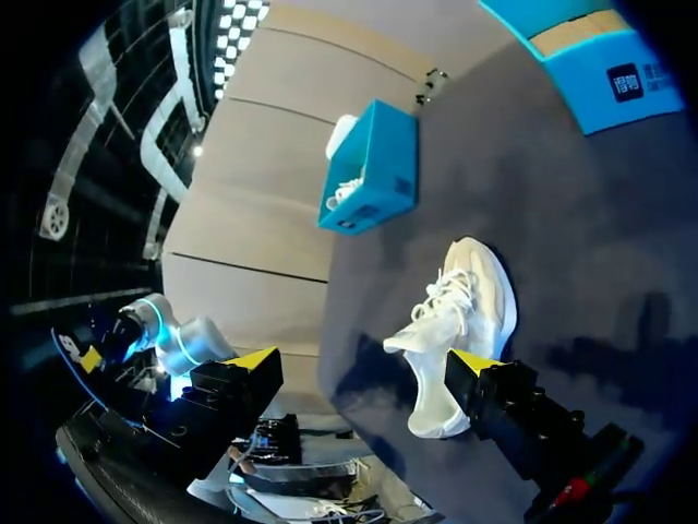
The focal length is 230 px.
Between the point at (446, 169) and the point at (430, 459), the more distant from the lens is the point at (446, 169).
A straight line from the point at (430, 459) to the point at (293, 274) would be 1.6 m long.
Along the camera's viewing axis, the point at (242, 250) is 1.5 m out.
